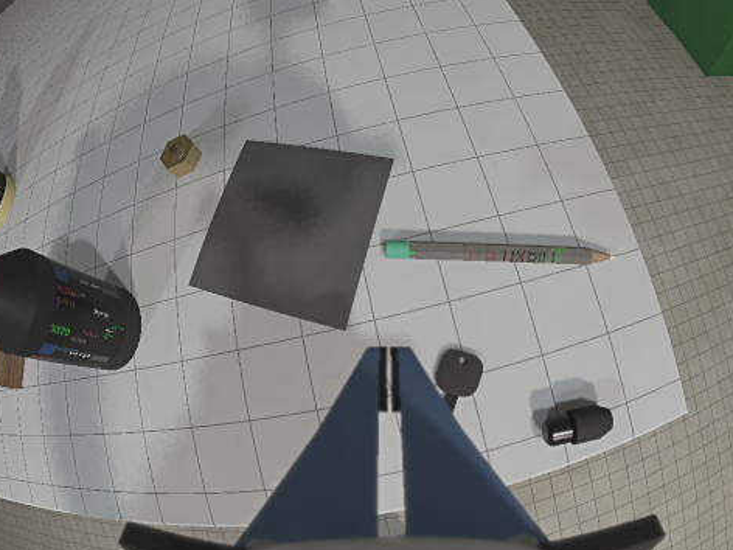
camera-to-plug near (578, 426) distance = 156 millimetres
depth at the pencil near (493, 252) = 195 millimetres
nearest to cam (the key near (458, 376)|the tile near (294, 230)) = the key
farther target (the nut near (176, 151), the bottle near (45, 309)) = the nut
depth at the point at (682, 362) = 733 millimetres
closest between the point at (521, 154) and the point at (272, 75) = the point at (521, 154)
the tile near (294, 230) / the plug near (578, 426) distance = 184 millimetres
